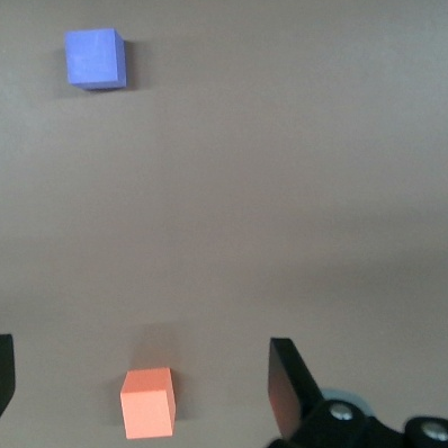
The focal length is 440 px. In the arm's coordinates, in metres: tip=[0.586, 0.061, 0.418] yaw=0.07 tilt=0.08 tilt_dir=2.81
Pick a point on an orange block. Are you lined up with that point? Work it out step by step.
Orange block: pixel (146, 402)
Where the gripper would land: (185, 205)
Error right in the picture ≈ -0.050 m
Error up in the picture ≈ -0.248 m
Picture right, in the arm's axes = (cos(yaw), sin(yaw)) = (cos(0.07), sin(0.07)) = (0.998, 0.070)
Picture up, in the arm's axes = (-sin(yaw), cos(yaw)) = (-0.070, 0.998)
Move = error right · picture right + error up · picture up = -0.050 · (0.998, 0.070) + (-0.248) · (-0.070, 0.998) = (-0.033, -0.251) m
Goal = tip + move = (0.586, 0.061) + (-0.033, -0.251) = (0.553, -0.190) m
Length of the move = √((-0.033)² + (-0.251)²) = 0.253 m
Lined up (within 0.02 m)? 0.253 ≥ 0.02, so no
